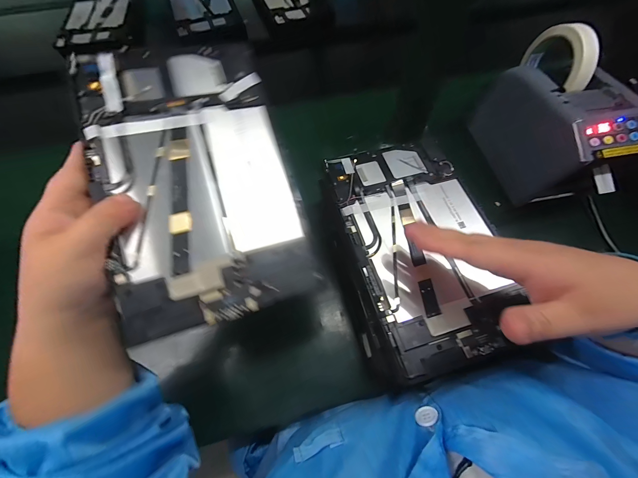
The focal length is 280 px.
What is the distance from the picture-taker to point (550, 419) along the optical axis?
0.648 feet

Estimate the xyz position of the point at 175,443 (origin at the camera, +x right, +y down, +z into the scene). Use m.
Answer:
(-0.125, 0.178, 0.242)

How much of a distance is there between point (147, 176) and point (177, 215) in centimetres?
4.1

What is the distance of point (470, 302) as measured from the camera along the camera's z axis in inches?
9.98

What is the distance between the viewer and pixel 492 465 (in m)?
0.17

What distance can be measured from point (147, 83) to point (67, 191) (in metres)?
0.11

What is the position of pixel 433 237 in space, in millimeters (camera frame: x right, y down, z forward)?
(87, -1, 212)

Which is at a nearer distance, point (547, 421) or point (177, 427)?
point (547, 421)

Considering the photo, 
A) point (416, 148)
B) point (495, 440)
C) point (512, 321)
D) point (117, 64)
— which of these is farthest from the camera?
point (416, 148)

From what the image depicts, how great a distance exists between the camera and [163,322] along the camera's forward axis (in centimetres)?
19.7

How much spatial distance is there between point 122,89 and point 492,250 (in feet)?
1.01

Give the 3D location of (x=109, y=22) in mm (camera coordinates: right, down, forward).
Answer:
(-483, -500, 640)

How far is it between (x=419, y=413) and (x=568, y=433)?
99 millimetres

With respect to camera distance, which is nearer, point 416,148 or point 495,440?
point 495,440

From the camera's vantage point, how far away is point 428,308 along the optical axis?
9.91 inches

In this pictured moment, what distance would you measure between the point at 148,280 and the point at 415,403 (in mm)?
249

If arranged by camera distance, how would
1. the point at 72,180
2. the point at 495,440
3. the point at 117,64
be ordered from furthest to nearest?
the point at 117,64 > the point at 72,180 > the point at 495,440

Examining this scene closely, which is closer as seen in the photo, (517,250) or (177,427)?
(517,250)

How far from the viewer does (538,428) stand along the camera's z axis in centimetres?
19.1

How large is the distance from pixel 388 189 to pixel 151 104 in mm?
236

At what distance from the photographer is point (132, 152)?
0.22m

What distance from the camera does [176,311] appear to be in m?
0.20

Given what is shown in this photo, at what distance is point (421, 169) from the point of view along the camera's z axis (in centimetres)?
32.0
